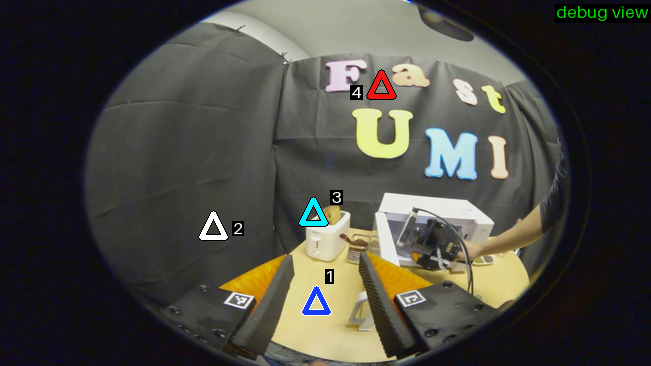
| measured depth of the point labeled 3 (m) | 1.010 |
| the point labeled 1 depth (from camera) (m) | 0.379 |
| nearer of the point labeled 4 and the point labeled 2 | point labeled 2 |
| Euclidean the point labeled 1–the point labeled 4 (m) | 1.289 |
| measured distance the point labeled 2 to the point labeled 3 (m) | 0.604 |
